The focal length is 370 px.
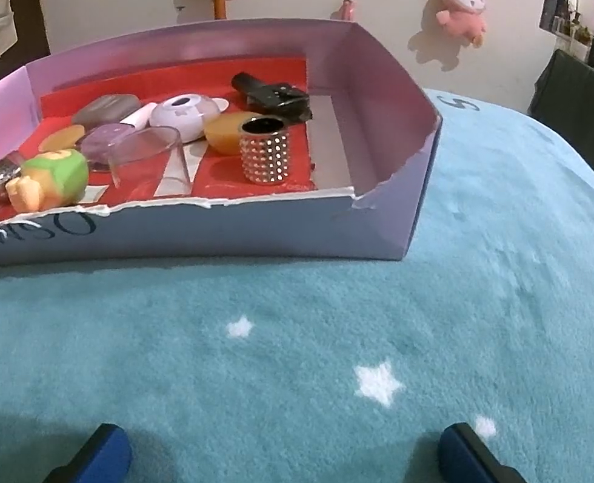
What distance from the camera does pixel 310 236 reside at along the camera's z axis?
0.472 feet

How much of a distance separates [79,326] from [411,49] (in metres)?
1.305

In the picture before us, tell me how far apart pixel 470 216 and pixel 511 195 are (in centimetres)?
5.2

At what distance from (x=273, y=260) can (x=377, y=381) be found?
6.7 centimetres

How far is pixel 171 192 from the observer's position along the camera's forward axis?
0.619 ft

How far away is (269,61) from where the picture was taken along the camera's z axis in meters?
0.287

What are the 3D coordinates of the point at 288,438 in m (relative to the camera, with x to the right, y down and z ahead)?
(-0.002, 0.059, 0.101)

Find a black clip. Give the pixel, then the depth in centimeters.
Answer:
(274, 95), 23.9 centimeters

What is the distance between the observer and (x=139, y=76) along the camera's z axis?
0.285m

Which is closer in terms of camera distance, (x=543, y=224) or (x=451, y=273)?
(x=451, y=273)

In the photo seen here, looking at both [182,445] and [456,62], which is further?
[456,62]

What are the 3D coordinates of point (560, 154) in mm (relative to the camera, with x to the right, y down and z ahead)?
(246, -97, 281)

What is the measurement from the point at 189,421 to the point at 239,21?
0.973ft

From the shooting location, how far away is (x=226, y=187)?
19.1cm

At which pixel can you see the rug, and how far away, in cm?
(405, 326), 13.3 cm

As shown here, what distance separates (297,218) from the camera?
0.436 ft

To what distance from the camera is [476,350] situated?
0.411 ft

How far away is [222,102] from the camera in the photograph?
0.921 feet

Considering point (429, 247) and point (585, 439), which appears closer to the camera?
point (585, 439)

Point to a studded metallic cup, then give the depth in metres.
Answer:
(263, 150), 0.178 metres
